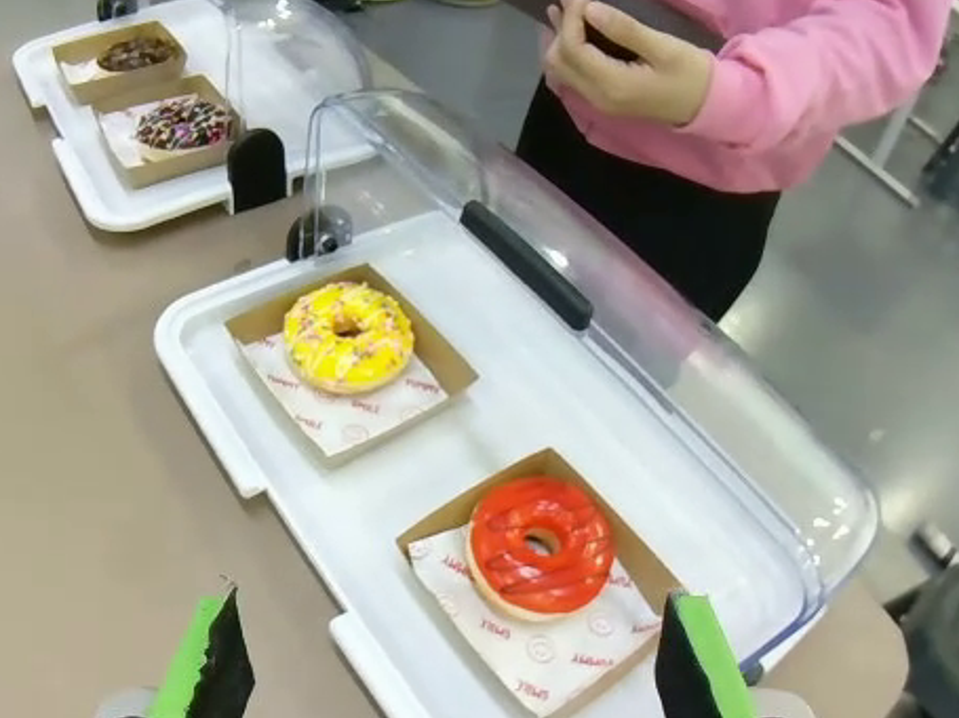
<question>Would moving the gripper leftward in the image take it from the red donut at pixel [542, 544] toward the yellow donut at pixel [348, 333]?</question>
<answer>yes</answer>
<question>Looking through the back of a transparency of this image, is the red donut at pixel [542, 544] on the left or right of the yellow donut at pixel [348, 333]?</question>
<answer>left</answer>
